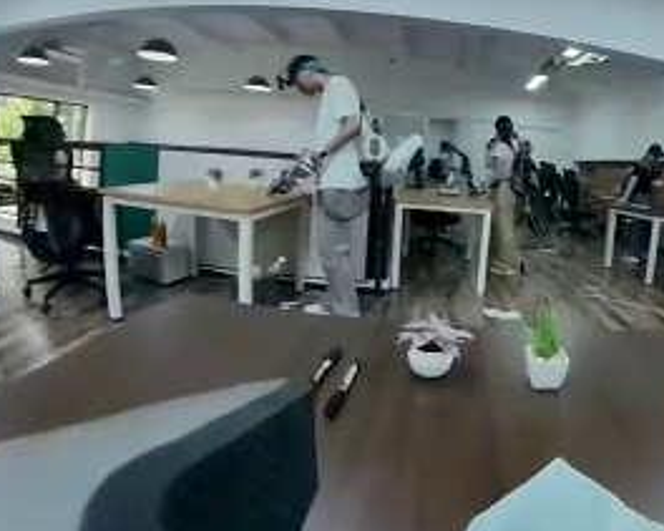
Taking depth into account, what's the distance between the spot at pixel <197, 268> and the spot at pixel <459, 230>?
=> 8.6 ft
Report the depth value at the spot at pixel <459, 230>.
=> I'd say 13.4 ft.
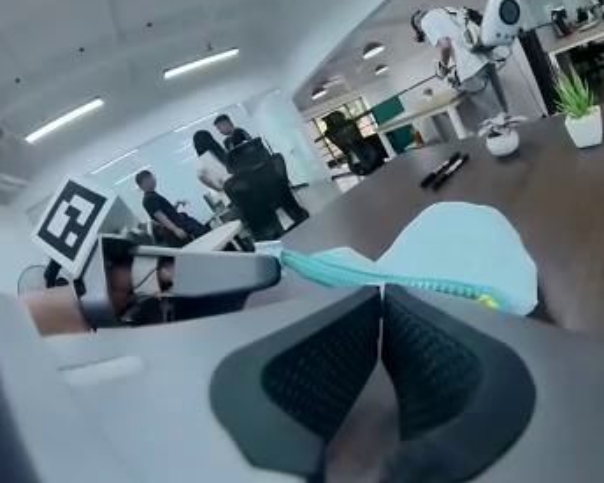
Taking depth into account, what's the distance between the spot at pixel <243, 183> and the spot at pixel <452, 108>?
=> 5.3 ft
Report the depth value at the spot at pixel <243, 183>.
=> I'd say 5.8 ft.
